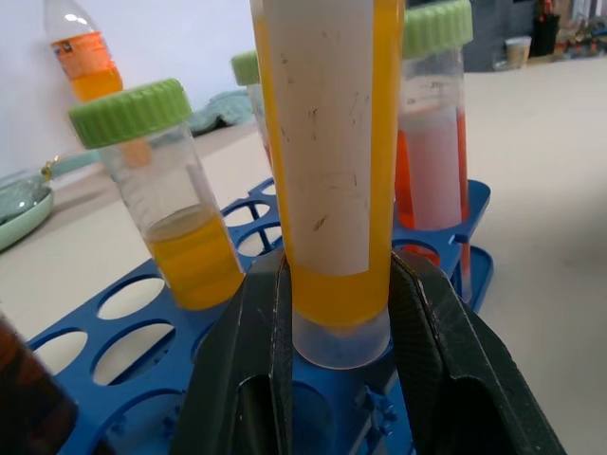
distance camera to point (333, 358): 0.093 metres.
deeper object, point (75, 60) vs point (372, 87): Point (75, 60).
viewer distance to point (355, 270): 0.081 metres.
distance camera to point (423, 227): 0.141 metres.
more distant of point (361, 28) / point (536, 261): Point (536, 261).
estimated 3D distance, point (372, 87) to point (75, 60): 0.531 metres.
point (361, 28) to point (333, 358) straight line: 0.073 metres.
